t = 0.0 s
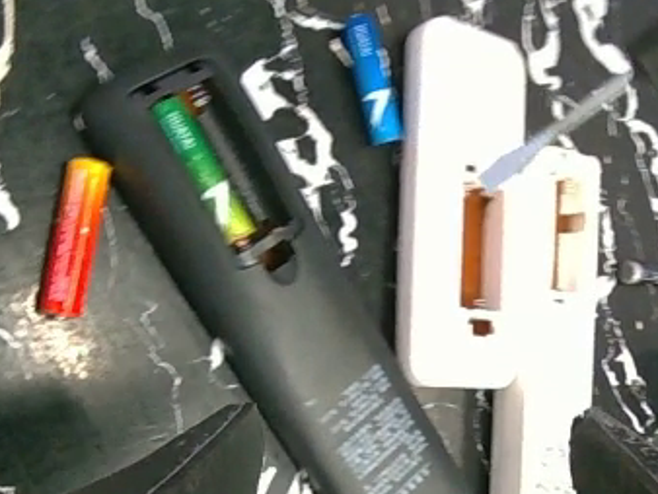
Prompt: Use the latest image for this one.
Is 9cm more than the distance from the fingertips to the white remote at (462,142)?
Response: No

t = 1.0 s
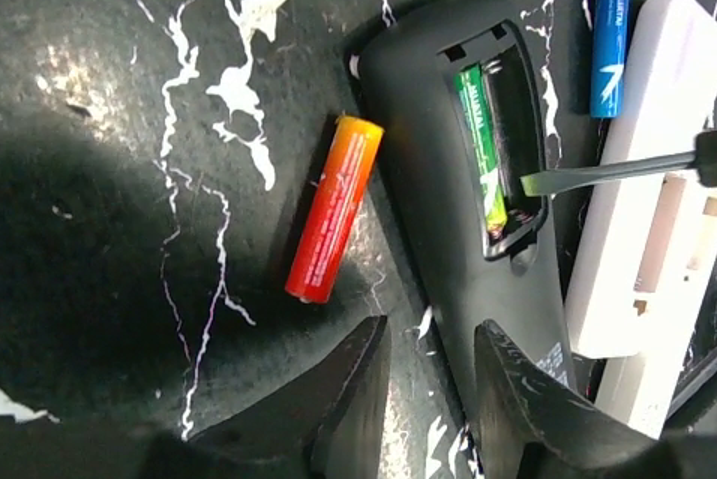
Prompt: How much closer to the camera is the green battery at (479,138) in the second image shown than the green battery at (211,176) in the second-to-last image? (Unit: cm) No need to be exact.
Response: 7cm

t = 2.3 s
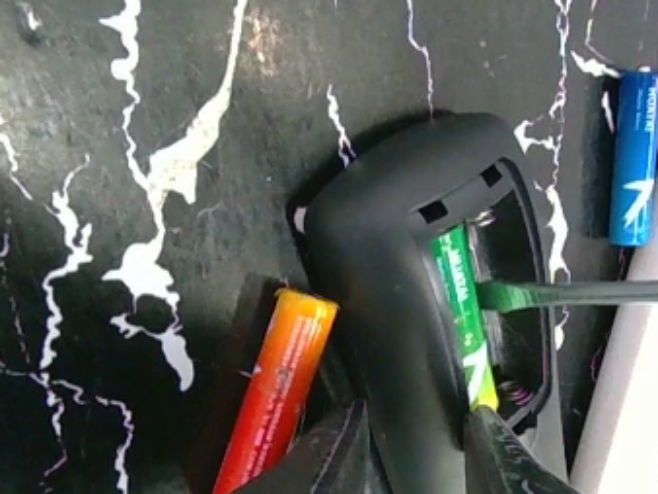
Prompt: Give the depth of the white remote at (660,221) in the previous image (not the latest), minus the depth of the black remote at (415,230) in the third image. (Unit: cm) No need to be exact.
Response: 10cm

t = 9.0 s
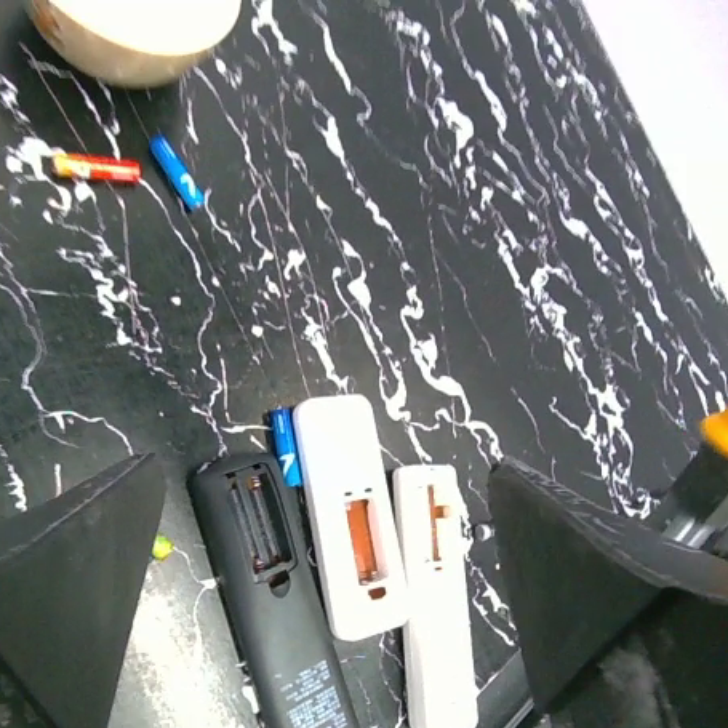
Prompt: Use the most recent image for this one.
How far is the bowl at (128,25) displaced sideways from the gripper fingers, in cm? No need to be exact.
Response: Left: 10cm

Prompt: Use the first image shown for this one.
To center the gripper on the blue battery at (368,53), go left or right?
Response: Left

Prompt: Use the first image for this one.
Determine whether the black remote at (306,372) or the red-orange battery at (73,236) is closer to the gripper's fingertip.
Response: The black remote

